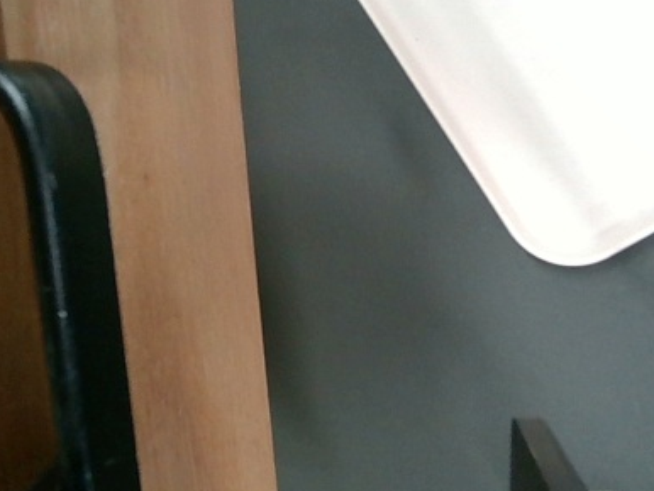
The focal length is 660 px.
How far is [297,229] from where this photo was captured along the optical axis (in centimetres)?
40.9

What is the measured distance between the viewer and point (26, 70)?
11.6cm

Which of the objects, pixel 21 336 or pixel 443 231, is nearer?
pixel 21 336

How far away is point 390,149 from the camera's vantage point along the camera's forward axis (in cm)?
37.0

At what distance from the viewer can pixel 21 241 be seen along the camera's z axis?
145 millimetres

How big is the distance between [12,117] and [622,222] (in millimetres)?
290

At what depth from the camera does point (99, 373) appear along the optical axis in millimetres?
115

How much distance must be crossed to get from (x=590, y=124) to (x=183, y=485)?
25.1cm

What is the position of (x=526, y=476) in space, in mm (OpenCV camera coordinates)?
(38, 44, 125)

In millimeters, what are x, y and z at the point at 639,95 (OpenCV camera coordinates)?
(151, -72, 304)

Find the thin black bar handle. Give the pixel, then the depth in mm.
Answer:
(58, 290), 109 mm

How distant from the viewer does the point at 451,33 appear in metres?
0.34

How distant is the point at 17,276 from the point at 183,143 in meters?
0.06

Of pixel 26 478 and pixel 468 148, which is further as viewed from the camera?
pixel 468 148

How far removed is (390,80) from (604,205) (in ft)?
0.44

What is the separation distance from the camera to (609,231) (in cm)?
32.3

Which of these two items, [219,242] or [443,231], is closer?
[219,242]

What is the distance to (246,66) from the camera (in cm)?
40.4
